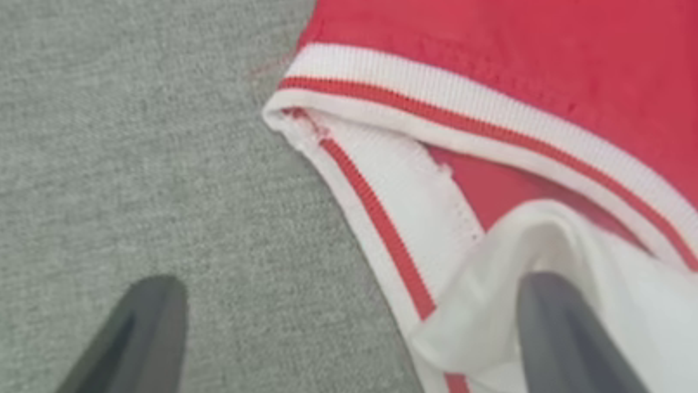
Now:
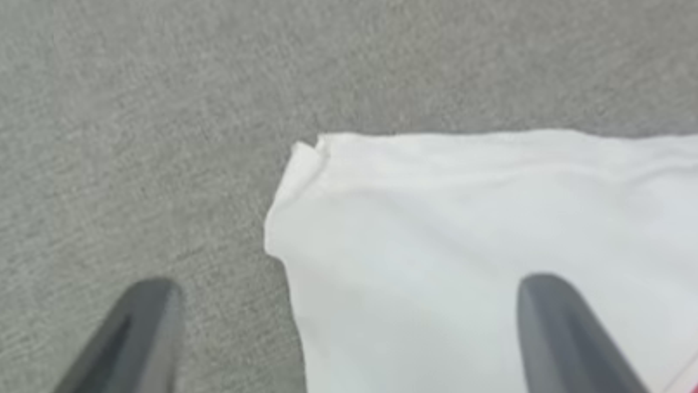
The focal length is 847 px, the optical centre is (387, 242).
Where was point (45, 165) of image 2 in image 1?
out of view
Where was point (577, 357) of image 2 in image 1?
on the gripper
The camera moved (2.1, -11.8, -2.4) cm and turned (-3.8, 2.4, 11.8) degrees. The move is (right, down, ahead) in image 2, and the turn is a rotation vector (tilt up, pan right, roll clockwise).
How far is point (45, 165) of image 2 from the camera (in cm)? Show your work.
Same point in image 1: out of view, so can't triangulate
Depth by eye ≈ 25.6 cm
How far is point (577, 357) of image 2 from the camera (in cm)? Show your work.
Same point in image 1: it moves with the camera, so can't triangulate
Depth by eye ≈ 8.9 cm
